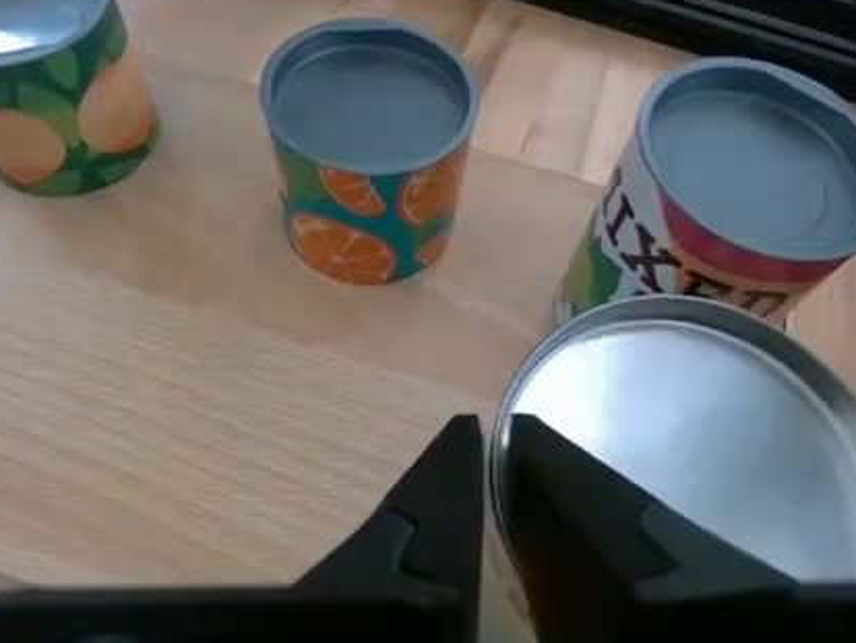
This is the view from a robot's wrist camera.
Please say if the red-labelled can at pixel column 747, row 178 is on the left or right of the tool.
right
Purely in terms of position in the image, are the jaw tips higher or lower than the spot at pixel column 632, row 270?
lower
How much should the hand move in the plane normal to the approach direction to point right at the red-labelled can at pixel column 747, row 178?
right 6.6 cm, then up 3.5 cm
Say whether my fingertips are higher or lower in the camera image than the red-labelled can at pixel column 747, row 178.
lower
